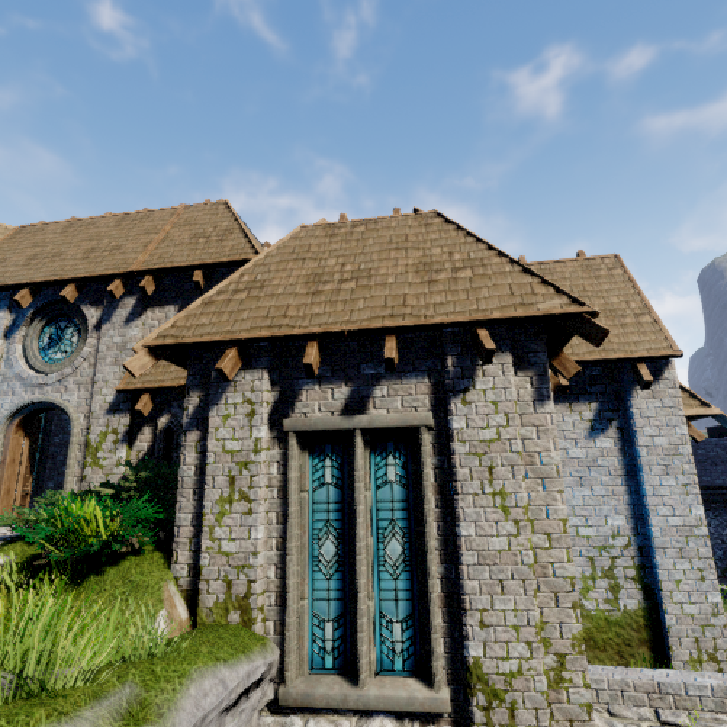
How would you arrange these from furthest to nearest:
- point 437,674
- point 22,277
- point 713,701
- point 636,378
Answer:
1. point 22,277
2. point 636,378
3. point 713,701
4. point 437,674

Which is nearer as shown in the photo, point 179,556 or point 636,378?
point 179,556

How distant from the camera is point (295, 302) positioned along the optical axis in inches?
313

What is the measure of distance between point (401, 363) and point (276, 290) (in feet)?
8.79

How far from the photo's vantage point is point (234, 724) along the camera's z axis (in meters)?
5.18

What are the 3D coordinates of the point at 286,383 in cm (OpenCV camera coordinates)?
(-125, 34, 766)

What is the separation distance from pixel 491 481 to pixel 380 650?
287 cm

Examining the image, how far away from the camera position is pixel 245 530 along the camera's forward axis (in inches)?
275

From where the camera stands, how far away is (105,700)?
13.3 ft

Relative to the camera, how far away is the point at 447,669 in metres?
6.24

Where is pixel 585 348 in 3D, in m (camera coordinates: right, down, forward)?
(4.60, -0.30, 9.49)

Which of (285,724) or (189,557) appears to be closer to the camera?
(285,724)

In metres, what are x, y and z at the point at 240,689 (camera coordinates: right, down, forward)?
(-1.38, 3.67, 5.24)

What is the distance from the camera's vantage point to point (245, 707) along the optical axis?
223 inches

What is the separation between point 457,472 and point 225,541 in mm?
3605

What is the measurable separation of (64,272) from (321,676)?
37.7 feet

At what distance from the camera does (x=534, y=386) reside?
6.92 metres

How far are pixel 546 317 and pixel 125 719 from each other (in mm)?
6553

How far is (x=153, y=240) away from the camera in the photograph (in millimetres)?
12893

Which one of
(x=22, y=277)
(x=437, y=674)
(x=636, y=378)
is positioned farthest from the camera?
(x=22, y=277)

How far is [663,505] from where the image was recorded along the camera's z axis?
28.5 feet

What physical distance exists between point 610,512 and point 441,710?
5103mm

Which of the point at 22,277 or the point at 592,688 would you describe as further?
the point at 22,277
